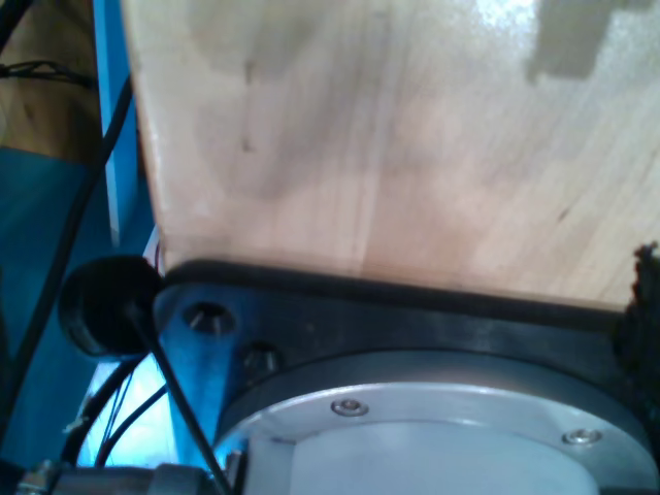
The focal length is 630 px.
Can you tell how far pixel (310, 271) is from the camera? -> About 13.8 centimetres.
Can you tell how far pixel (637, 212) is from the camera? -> About 11.8 centimetres.
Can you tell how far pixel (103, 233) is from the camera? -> About 107.0 centimetres.
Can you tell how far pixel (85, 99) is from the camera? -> About 112.8 centimetres.
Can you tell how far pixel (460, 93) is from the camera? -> About 10.3 centimetres.
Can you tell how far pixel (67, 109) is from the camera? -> About 114.6 centimetres.
